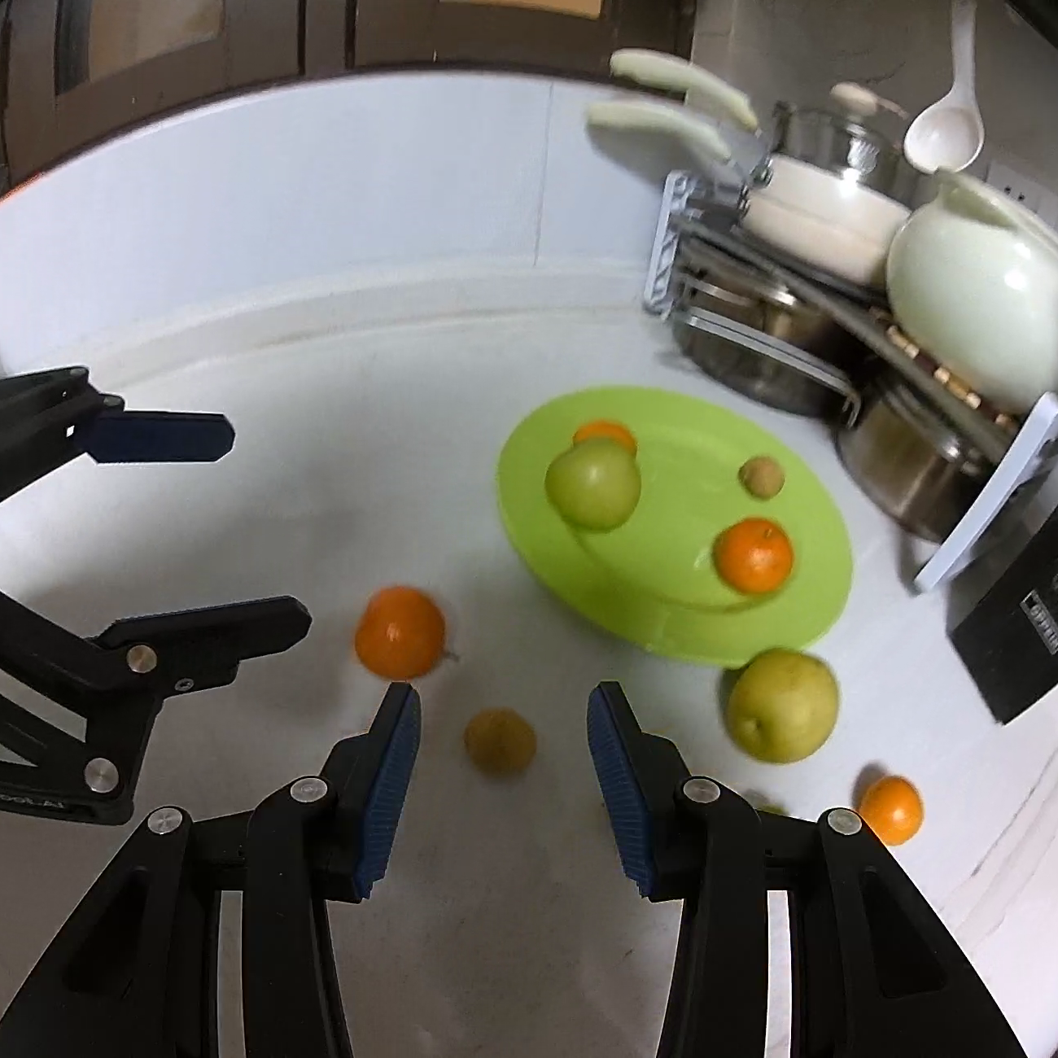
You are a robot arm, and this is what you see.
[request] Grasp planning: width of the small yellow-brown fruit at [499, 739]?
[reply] It's about 0.029 m across.
